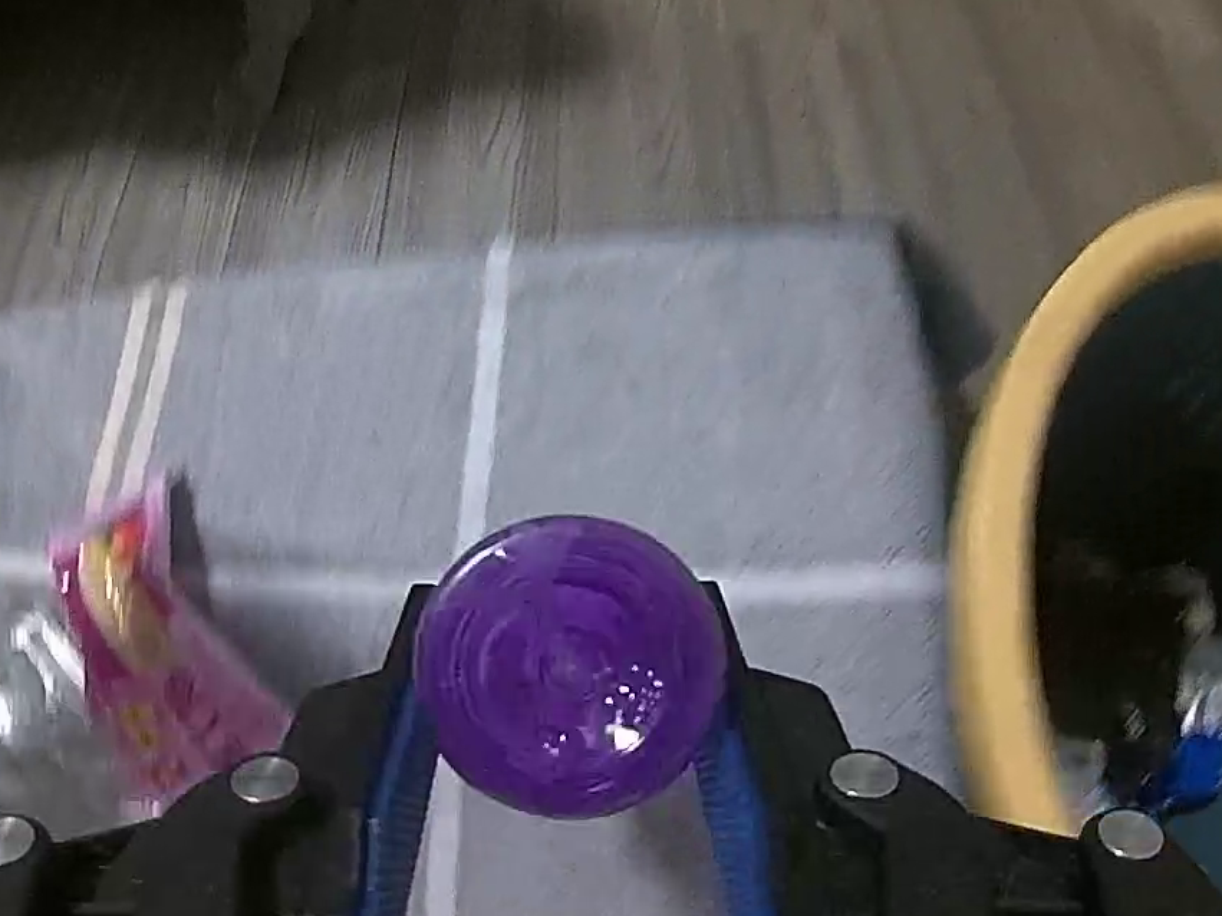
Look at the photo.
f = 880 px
To put the pink wrapper where the purple tube is, should it go right or left in the photo?
a) right
b) left
a

Is the pink wrapper farther from the camera than the purple tube? Choose farther if so, closer if not.
a) closer
b) farther
b

Is the purple tube too wide to fit in the gripper, which opens to 16 millimetres?
a) Yes
b) No
a

